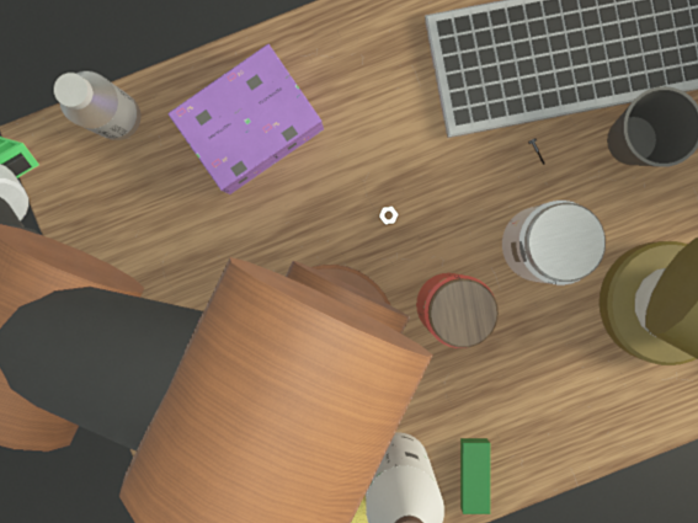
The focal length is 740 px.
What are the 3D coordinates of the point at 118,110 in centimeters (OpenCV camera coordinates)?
(-22.5, -14.8, 72.5)

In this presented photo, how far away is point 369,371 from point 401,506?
349 mm

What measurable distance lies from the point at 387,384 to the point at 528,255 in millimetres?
408

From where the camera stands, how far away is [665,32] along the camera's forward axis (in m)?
0.77

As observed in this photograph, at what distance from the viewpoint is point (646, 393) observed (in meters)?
0.79

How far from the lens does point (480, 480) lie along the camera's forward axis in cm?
77.0

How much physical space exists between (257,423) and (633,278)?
56.6 cm

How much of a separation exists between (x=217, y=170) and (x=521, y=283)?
34.2 centimetres

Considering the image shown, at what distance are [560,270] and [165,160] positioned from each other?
1.398 feet

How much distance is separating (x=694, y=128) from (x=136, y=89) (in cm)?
57.4

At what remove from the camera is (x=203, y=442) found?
11.86 inches

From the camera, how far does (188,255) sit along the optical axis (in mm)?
795

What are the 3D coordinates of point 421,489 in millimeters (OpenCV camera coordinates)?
(63, 197, 631)

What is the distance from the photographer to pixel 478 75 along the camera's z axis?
772 mm

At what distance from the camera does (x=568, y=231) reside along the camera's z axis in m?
0.68

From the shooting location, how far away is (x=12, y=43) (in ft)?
5.00

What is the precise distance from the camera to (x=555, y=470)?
79.1 centimetres

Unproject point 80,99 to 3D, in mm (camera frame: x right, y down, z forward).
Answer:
(-242, -146, 670)
